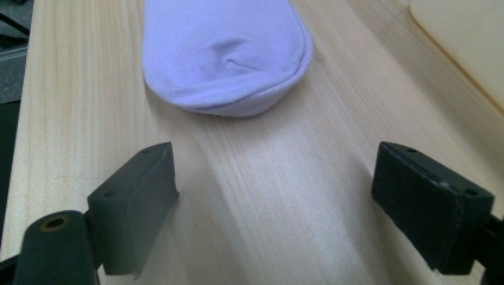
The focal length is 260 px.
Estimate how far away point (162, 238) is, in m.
0.10
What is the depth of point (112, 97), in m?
0.13
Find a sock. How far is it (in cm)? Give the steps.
Position in the image: (228, 49)
Edges: (143, 58), (310, 58)
Span in pixels = 310 - 143 = 167 px
Actual span ~ 7.7 cm
Depth = focal length * actual span / span in pixels = 260 * 7.7 / 167 = 12.0 cm
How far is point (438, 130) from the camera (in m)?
0.12
